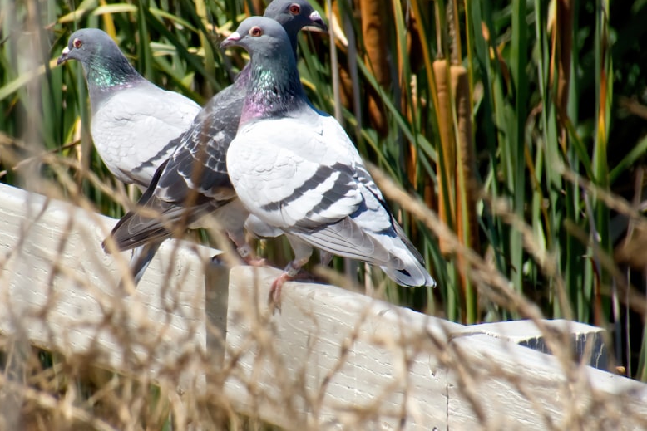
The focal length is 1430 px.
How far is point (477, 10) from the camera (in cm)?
129.9
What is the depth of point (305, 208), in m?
1.312
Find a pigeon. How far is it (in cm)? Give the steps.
Pixel: (308, 168)
Opposite edges: (228, 39), (405, 286)
Apparent span = sqrt((405 - 228)^2 + (286 - 39)^2) = 304 px
Real span ≈ 28.3 cm
Distance = focal length * real span / apparent span = 1430 * 28.3 / 304 = 133.1 cm
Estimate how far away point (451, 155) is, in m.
1.279
